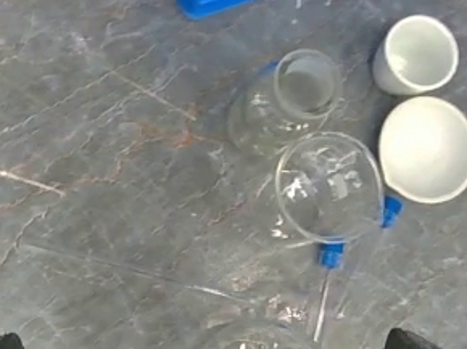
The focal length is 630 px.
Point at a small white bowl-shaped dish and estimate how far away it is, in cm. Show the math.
Pixel: (429, 139)
Endpoints: (428, 97), (428, 203)
Size in pixels = 203 - 97 = 106 px
Real size: about 6.5 cm
Distance from the camera = focal length * real size / size in pixels = 630 * 6.5 / 106 = 38.6 cm
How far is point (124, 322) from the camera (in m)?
0.36
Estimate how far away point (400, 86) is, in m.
0.37
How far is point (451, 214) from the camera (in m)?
0.41
